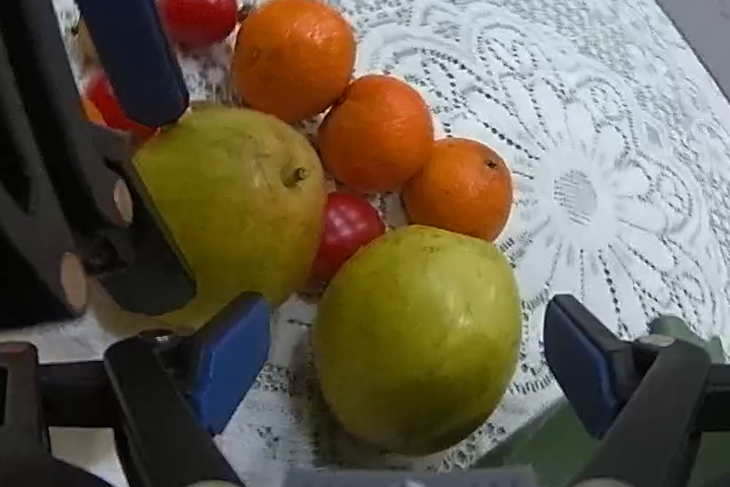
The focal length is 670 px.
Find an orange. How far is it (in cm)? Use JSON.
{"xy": [377, 133], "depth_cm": 24.0}
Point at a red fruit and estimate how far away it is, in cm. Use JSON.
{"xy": [195, 5], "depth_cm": 23.8}
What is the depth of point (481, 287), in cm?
18.8
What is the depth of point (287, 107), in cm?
24.0
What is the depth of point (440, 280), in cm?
18.6
